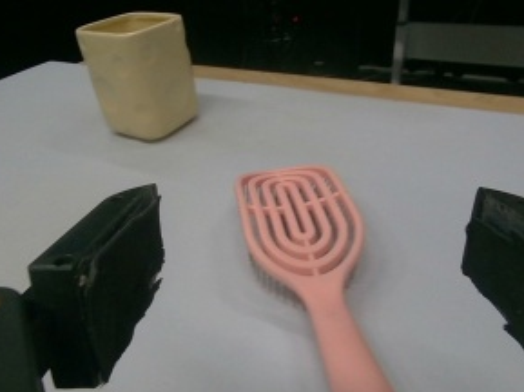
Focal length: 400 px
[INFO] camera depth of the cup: 35.5 cm
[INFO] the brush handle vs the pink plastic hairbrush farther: the pink plastic hairbrush
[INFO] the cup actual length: 14.0 cm
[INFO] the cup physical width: 9.9 cm
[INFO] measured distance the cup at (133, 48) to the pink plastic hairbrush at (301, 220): 23.1 cm
